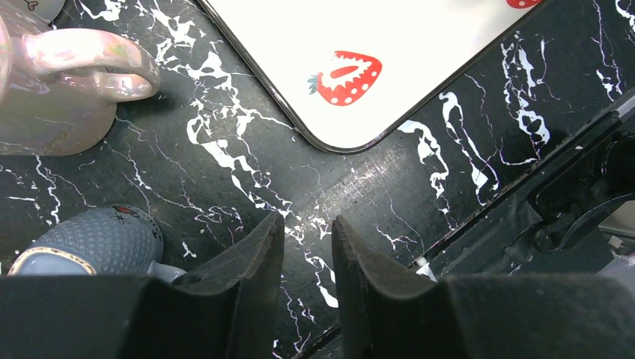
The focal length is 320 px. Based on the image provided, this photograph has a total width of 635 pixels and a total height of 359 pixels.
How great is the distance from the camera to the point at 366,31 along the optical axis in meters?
0.274

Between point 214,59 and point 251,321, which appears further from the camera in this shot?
point 214,59

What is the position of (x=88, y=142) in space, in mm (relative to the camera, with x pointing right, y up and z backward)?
(-165, 30, -238)

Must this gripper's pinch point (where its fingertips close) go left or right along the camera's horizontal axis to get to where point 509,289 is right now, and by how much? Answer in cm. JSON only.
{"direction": "right", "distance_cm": 2.3}

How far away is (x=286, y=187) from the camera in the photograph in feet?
0.900

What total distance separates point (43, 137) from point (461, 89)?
31.9 centimetres

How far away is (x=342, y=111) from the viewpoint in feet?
0.896

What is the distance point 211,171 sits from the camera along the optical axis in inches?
10.37

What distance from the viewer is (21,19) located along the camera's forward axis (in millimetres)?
156

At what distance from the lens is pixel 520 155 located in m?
0.309

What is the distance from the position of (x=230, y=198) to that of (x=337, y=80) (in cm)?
13.3

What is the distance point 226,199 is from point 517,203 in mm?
275

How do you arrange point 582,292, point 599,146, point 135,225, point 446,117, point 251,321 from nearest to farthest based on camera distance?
point 582,292 < point 251,321 < point 135,225 < point 446,117 < point 599,146

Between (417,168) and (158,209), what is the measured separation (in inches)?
8.82

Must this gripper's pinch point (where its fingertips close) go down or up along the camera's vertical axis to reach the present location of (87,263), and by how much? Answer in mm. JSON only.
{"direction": "down", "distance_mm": 26}

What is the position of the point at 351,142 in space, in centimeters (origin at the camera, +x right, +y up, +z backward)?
(3.3, 3.3, -26.5)

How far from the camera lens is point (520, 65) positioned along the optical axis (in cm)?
30.4

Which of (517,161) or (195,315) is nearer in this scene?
(195,315)

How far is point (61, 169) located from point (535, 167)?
1.362ft

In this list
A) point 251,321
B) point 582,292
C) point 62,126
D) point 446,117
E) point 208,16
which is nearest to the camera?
point 582,292

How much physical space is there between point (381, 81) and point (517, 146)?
151 millimetres

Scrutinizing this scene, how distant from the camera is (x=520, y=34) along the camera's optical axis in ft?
0.990

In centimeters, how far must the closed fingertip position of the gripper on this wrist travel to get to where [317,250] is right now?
13.9

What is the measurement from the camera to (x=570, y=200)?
312 mm

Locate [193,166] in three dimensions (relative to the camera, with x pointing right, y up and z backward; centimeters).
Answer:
(-9.5, 1.3, -26.1)

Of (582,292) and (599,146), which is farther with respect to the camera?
(599,146)

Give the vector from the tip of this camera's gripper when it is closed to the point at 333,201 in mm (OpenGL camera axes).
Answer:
(21, 1, -132)
